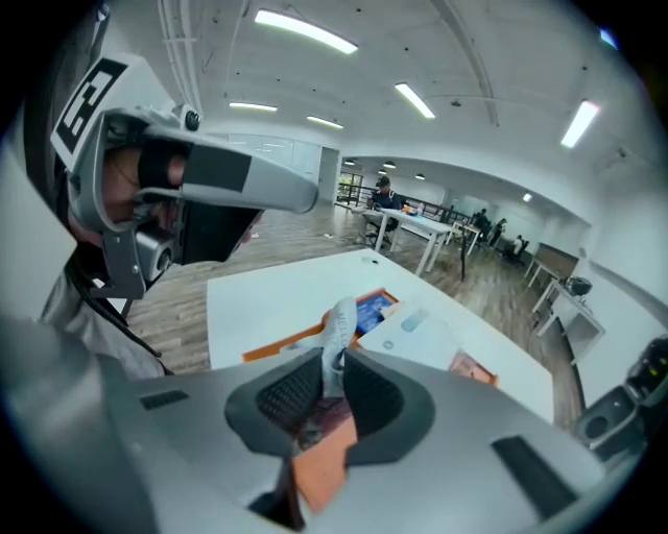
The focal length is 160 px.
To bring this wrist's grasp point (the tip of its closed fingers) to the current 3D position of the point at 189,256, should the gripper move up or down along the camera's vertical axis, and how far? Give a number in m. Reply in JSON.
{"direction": "up", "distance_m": 0.065}

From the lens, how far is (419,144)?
3337mm

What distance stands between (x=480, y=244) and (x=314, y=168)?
6.619 meters

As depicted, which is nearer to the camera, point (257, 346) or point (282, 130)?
point (257, 346)

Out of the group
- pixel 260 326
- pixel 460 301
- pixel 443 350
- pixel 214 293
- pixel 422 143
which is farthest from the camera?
pixel 422 143

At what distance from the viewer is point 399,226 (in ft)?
8.414

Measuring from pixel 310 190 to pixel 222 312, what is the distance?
12.12 inches

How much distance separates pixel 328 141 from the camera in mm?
4826

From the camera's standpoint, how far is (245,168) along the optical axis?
7.3cm

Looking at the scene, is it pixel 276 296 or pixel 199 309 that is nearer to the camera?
pixel 276 296

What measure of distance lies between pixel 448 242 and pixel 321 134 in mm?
5565

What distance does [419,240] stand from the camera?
145.09 inches

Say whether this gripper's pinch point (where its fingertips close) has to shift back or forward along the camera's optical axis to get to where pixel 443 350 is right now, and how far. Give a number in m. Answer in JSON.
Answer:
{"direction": "forward", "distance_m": 0.049}

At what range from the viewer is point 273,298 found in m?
0.336

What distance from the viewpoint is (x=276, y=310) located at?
12.18 inches

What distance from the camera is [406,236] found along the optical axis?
3.817 metres

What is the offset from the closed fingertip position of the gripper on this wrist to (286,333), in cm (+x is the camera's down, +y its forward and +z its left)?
(6.0, 16.1, 8.2)

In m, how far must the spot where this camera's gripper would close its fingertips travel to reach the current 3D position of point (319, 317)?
0.213

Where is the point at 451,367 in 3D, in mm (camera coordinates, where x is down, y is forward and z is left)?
(117, 147, -139)

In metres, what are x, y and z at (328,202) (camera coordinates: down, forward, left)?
(-2.788, 6.133, 0.313)

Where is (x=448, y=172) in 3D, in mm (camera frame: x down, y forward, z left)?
(-3220, 4008, -3669)

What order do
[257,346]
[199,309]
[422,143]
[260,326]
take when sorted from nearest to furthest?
[257,346] → [260,326] → [199,309] → [422,143]

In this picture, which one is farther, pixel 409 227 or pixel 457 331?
pixel 409 227

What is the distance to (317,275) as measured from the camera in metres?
0.439

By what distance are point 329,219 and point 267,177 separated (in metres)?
4.269

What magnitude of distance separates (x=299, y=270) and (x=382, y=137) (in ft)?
18.828

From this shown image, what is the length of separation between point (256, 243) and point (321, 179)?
4.590m
